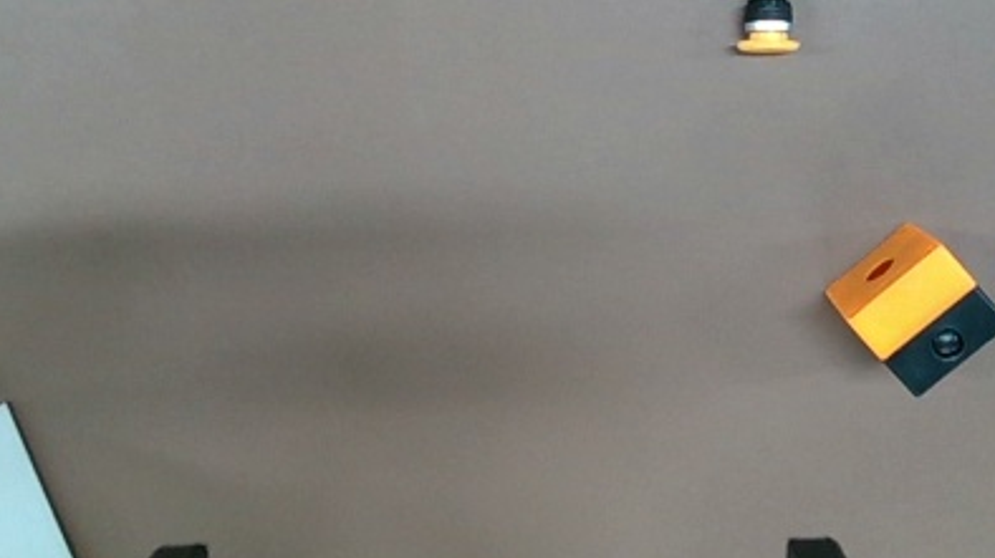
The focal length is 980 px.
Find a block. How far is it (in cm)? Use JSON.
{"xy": [907, 299], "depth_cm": 57.1}
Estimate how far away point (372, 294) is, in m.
0.67
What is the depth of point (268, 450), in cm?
69.6
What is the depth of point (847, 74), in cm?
62.5
